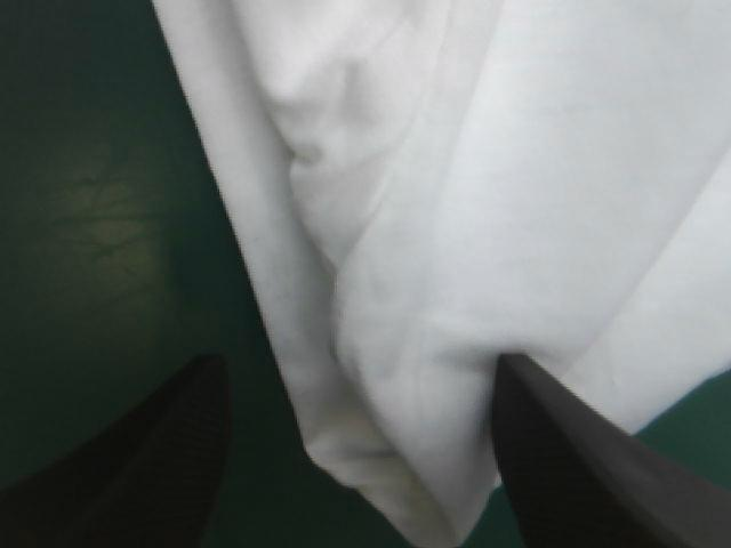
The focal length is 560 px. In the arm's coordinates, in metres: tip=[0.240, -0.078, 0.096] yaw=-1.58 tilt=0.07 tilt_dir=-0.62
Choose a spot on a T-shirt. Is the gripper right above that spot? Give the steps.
T-shirt: at (457, 227)
Spot straight below the gripper: (368, 394)
Gap right in the image ≈ 0.020 m
Gap up in the image ≈ 0.034 m
Image right, in the arm's axes = (cos(yaw), sin(yaw)) = (cos(-1.58), sin(-1.58)) = (-0.009, -1.000)
Image up, in the arm's axes = (-sin(yaw), cos(yaw)) = (1.000, -0.009)
Move = gap right × image right + gap up × image up = 0.020 × (-0.009, -1.000) + 0.034 × (1.000, -0.009) = (0.034, -0.020) m
Target = tip + move = (0.240, -0.078) + (0.034, -0.020) = (0.274, -0.098) m
Length of the move = √(0.034² + (-0.020)²) = 0.039 m
Lined up (within 0.02 m)? 0.039 ≥ 0.02, so no
